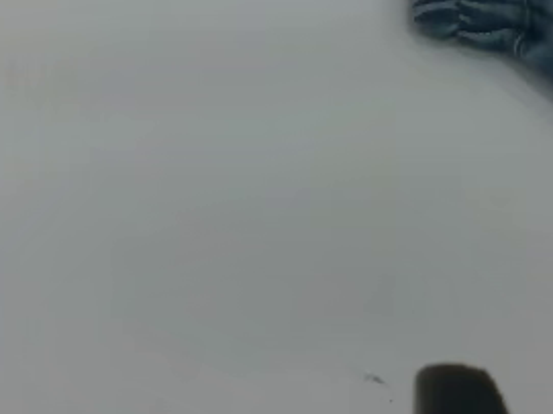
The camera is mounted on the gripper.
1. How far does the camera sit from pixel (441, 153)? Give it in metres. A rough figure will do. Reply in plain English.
Measured from the camera, pixel (441, 153) is 0.32 metres away.
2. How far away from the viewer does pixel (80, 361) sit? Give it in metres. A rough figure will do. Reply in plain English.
Pixel (80, 361) sits 0.29 metres from the camera.
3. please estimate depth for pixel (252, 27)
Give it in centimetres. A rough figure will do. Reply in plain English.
The range from the camera to pixel (252, 27) is 34 centimetres.
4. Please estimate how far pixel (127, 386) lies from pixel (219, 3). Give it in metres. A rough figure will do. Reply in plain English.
Measured point to point, pixel (127, 386) and pixel (219, 3) are 0.11 metres apart.
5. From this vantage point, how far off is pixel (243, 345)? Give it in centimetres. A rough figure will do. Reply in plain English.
Looking through the camera, pixel (243, 345) is about 29 centimetres away.
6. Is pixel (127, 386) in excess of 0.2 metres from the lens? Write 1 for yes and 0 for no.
1
